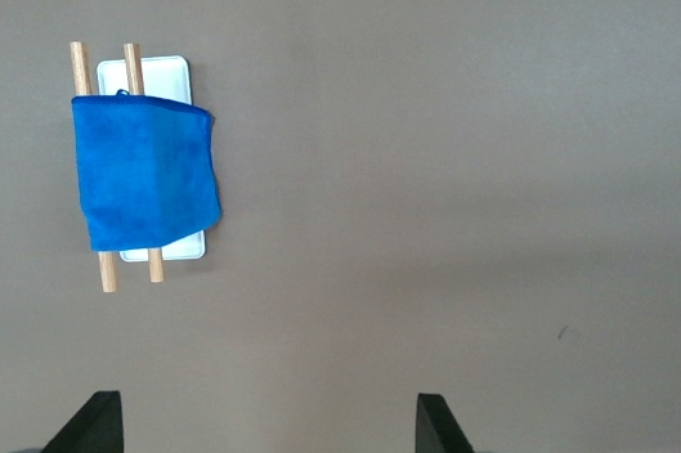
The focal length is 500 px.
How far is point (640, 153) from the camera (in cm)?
59.1
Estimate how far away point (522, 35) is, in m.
0.569
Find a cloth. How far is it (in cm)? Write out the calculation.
Pixel: (144, 146)
Edge pixels: (140, 95), (153, 246)
Apparent size = sqrt((153 - 140)**2 + (246 - 95)**2) = 152 px
Real size ~ 14.9 cm
Depth = focal length * real size / apparent size = 500 * 14.9 / 152 = 49.0 cm
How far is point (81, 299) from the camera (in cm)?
63.4
